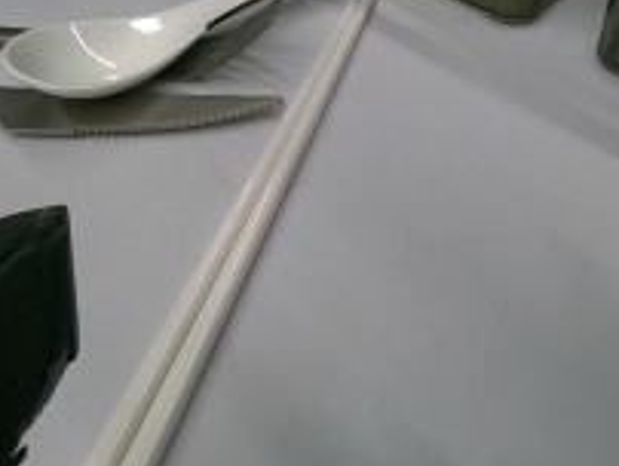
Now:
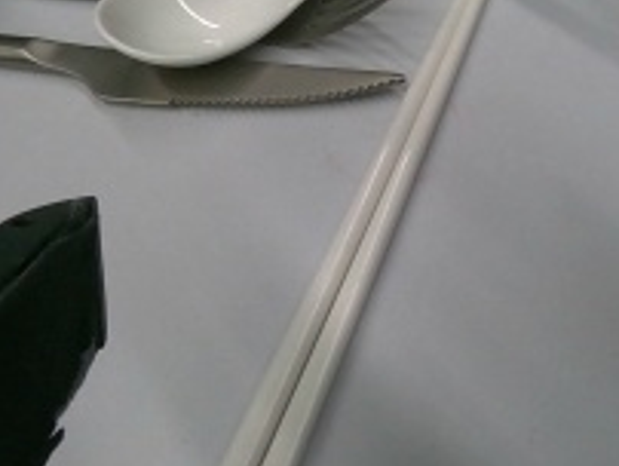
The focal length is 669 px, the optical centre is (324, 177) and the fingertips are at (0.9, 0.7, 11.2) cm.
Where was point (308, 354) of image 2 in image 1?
[185, 338]
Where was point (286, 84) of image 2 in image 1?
[179, 111]
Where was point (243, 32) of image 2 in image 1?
[140, 68]
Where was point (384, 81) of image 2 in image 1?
[265, 104]
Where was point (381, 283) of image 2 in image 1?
[254, 277]
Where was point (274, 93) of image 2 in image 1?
[168, 119]
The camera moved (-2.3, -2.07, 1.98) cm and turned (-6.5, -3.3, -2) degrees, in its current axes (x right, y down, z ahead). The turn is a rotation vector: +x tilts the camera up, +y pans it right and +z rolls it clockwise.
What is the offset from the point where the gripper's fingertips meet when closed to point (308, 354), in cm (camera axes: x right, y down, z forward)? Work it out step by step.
Same point in image 1: (185, 338)
Lens distortion: small
Corrected for the turn = (185, 338) rotated by (6.5, 3.3, 2) degrees = (223, 254)
Shift in y = 254 - 354 = -100 px
Pixels from centre = 254 - 177 = 77 px
Depth = (focal length * move down - pixels from centre * move ahead) / shift = (669 * (-2.07) - 77 * 1.98) / (-100) = (-1384.83 - 152.46) / (-100) = -1537.29 / (-100) = 15.4 cm
Right of the camera = (x - centre x) * depth / focal length = (308 - 324) * 15.4 / 669 = -0.4 cm
Down from the camera = (y - centre y) * depth / focal length = (354 - 177) * 15.4 / 669 = 4.1 cm
From the fingertips = (right, down, depth) - fingertips = (-0.4, 4.1, 15.4) - (0.9, 0.7, 11.2) = (-1.3, 3.4, 4.2) cm
Between the fingers? no
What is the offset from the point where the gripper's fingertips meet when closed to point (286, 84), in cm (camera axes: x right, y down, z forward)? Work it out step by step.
Same point in image 1: (179, 111)
Lens distortion: small
Corrected for the turn = (179, 111) rotated by (6.5, 3.3, 2) degrees = (220, 30)
Shift in x = 220 - 286 = -66 px
Pixels from centre = 220 - 324 = -104 px
Depth = (focal length * move right - pixels from centre * move ahead) / shift = (669 * (-2.3) - (-104) * 1.98) / (-66) = (-1538.7 - (-205.92)) / (-66) = -1332.78 / (-66) = 20.2 cm
Right of the camera = (x - centre x) * depth / focal length = (286 - 324) * 20.2 / 669 = -1.1 cm
Down from the camera = (y - centre y) * depth / focal length = (84 - 177) * 20.2 / 669 = -2.8 cm
From the fingertips = (right, down, depth) - fingertips = (-1.1, -2.8, 20.2) - (0.9, 0.7, 11.2) = (-2.0, -3.5, 9.0) cm
Between the fingers? no
